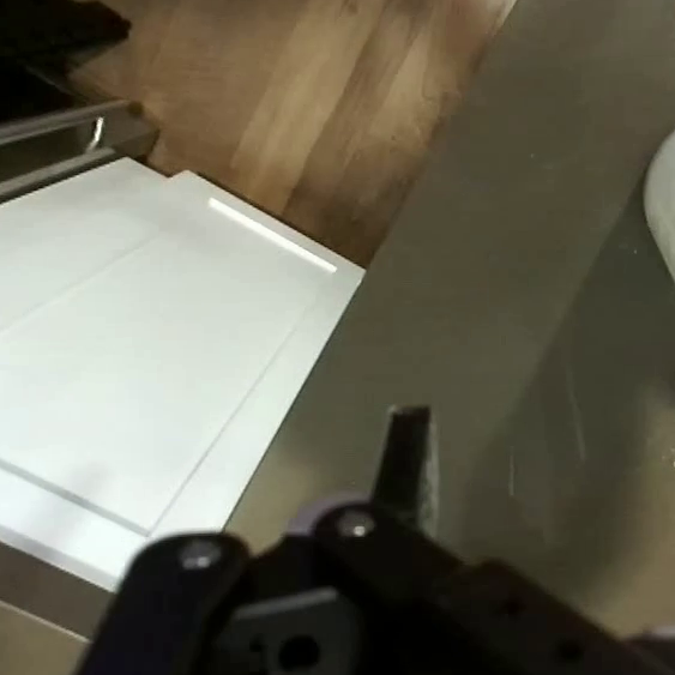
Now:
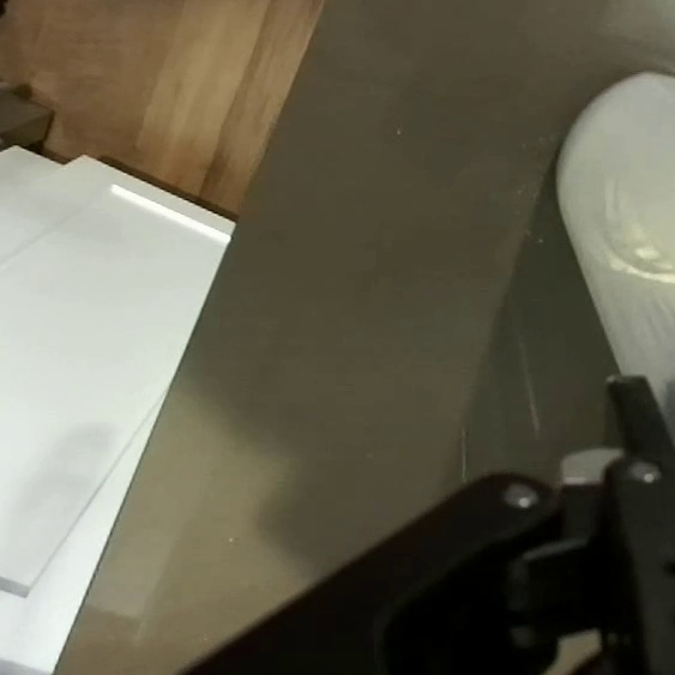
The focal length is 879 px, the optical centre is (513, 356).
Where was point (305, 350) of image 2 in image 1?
[433, 326]
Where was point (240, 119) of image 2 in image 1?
[327, 148]
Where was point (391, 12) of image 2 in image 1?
[535, 64]
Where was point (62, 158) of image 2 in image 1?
[165, 172]
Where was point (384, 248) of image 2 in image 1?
[507, 248]
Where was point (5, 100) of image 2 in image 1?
[120, 116]
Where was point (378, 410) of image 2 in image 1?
[486, 382]
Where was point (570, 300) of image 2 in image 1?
[651, 302]
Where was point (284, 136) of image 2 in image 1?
[440, 153]
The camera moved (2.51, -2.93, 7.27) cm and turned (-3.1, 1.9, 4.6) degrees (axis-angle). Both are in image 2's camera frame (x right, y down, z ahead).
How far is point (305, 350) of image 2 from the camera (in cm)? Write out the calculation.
Same point in image 1: (433, 326)
Lens distortion: small
Corrected for the turn = (433, 326) rotated by (3.1, -1.9, -4.6) degrees = (399, 286)
Disparity in x = 399 - 305 = 94 px
Pixels from centre = 399 - 513 = -114 px
Depth = (focal length * move right - pixels from centre * move ahead) / disparity = (879 * 2.51 - (-114) * 7.27) / 94 = (2206.29 - (-828.78)) / 94 = 3035.07 / 94 = 32.3 cm
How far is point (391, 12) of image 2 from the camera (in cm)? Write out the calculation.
Same point in image 1: (535, 64)
Lens distortion: small
Corrected for the turn = (535, 64) rotated by (3.1, -1.9, -4.6) degrees = (480, 10)
Disparity in x = 480 - 391 = 89 px
Pixels from centre = 480 - 513 = -33 px
Depth = (focal length * move right - pixels from centre * move ahead) / disparity = (879 * 2.51 - (-33) * 7.27) / 89 = (2206.29 - (-239.91)) / 89 = 2446.2 / 89 = 27.5 cm
